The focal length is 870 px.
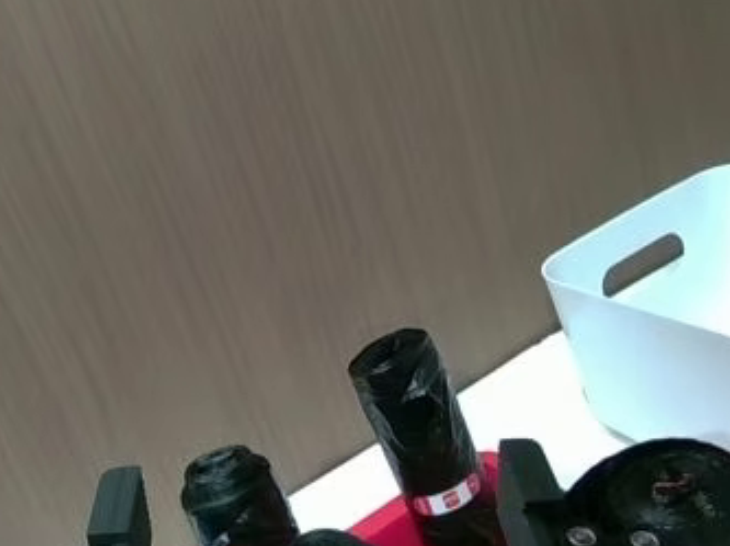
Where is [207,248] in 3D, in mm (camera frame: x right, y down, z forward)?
(-102, -16, 554)

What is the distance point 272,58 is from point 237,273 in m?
0.143

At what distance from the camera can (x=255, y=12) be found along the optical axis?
1.763 feet

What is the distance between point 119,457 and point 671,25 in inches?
21.52

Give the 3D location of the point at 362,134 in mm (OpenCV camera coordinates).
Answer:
(-2, -96, 596)

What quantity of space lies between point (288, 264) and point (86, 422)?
0.165 m

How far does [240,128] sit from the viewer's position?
548mm

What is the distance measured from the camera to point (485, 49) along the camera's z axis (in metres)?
0.633

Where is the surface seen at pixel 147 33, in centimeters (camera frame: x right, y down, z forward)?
(-13.2, -14.5, 50.6)

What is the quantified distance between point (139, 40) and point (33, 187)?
10.8 centimetres

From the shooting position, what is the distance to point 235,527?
363 millimetres

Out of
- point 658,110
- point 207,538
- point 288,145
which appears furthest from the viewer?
point 658,110

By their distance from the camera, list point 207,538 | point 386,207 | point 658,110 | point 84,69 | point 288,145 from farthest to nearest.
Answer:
point 658,110 → point 386,207 → point 288,145 → point 84,69 → point 207,538

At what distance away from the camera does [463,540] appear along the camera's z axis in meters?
0.425

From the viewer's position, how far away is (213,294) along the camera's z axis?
1.846 ft

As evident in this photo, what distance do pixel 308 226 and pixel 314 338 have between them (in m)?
0.080

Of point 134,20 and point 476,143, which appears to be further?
point 476,143

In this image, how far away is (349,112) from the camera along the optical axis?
0.587 meters

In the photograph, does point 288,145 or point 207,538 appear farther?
point 288,145

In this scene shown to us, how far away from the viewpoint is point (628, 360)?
1.728 ft

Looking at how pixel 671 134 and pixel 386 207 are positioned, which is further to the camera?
pixel 671 134

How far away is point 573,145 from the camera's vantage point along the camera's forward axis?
69.4cm

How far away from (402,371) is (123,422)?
0.229 m
